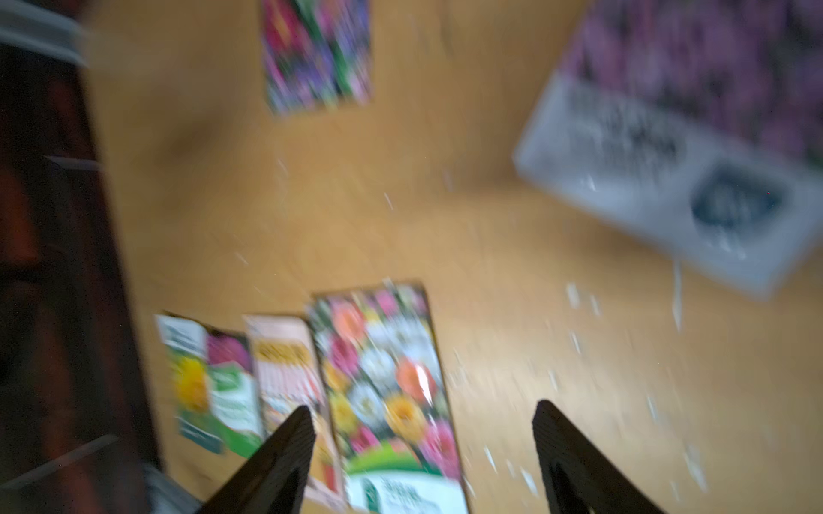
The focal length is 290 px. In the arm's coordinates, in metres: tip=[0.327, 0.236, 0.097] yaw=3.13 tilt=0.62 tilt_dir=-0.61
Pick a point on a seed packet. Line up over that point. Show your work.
Seed packet: at (373, 327)
Going straight down, the gripper lands at: (494, 327)
Offset right in the image ≈ -0.093 m
Offset up in the image ≈ -0.019 m
Image right, in the arm's axes = (cos(yaw), sin(yaw)) = (cos(3.13), sin(3.13)) = (-1.000, 0.012)
Image up, in the arm's axes = (-sin(yaw), cos(yaw)) = (-0.012, -1.000)
Move = offset right × image right + offset up × image up = -0.093 × (-1.000, 0.012) + (-0.019) × (-0.012, -1.000) = (0.093, 0.018) m
Goal = tip + move = (0.327, 0.236) + (0.093, 0.018) = (0.420, 0.254) m
Distance to move = √(0.093² + 0.018²) = 0.095 m
Already lined up (within 0.02 m)? 0.095 ≥ 0.02, so no
